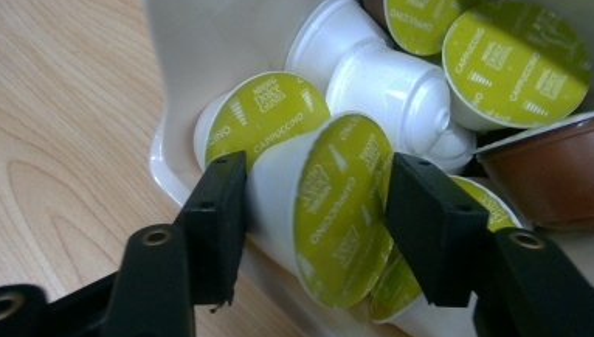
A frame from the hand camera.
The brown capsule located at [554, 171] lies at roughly 0.10 m from the camera.
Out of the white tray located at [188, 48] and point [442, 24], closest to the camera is the white tray located at [188, 48].
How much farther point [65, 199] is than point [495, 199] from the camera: 0.05 m.
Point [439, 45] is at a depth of 0.14 m.
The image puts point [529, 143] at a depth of 0.10 m.
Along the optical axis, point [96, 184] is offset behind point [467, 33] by 0.03 m.
